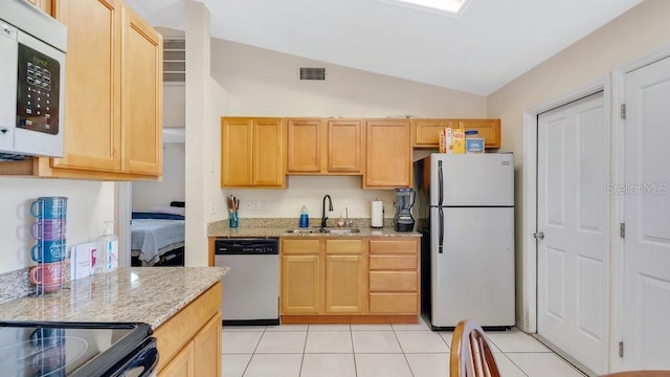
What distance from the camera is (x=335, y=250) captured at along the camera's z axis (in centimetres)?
335

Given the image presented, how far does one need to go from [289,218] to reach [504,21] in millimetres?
2816

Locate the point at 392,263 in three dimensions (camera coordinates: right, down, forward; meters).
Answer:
(0.58, 0.76, 3.34)

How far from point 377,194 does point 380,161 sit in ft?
1.56

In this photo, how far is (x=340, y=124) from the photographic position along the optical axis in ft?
12.0

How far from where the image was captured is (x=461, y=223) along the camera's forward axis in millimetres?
3176

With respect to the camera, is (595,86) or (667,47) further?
(595,86)

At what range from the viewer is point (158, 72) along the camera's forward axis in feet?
6.12

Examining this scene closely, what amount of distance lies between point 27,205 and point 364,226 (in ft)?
9.95

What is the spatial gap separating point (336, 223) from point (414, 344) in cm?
154

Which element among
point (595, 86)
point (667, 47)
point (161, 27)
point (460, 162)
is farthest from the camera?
point (161, 27)

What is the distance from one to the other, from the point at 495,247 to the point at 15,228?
3408 millimetres

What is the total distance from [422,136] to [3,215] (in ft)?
11.0

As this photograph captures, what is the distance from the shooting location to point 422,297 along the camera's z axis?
3725 millimetres

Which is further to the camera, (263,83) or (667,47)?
(263,83)

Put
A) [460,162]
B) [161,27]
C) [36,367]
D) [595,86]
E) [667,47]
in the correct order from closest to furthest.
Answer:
[36,367] → [667,47] → [595,86] → [460,162] → [161,27]

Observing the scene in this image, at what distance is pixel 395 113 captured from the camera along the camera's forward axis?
3.98 m

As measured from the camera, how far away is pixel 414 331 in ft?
10.5

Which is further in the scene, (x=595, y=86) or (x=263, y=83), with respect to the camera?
(x=263, y=83)

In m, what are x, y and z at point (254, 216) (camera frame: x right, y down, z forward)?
(-0.95, 0.33, 3.92)

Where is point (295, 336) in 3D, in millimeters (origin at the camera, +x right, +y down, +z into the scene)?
(-365, 1377, 3080)

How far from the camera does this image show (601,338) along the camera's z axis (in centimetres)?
234

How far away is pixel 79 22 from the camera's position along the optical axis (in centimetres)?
131
